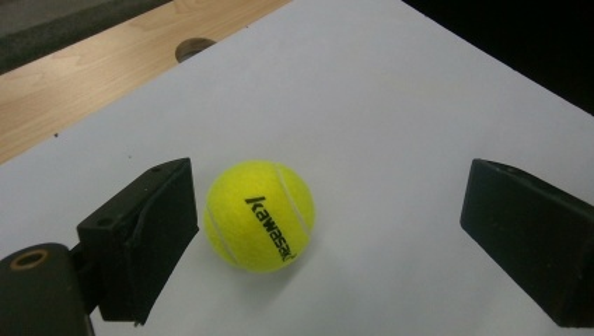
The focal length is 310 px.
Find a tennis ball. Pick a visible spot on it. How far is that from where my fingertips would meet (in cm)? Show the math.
Where the fingertips would meet: at (324, 173), depth ≈ 11.2 cm
Tennis ball: at (258, 209), depth ≈ 15.6 cm
Forward = object depth − fingertip depth = 15.6 − 11.2 = 4.4 cm
Right of the fingertips ≈ -3.0 cm
Down from the fingertips ≈ 1.9 cm
Straight-line distance = √(forward² + right² + down²) = √(4.4² + (-3.0)² + 1.9²) = 5.7 cm
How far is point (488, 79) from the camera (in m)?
0.343
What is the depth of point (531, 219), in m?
0.076
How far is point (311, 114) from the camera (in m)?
0.276
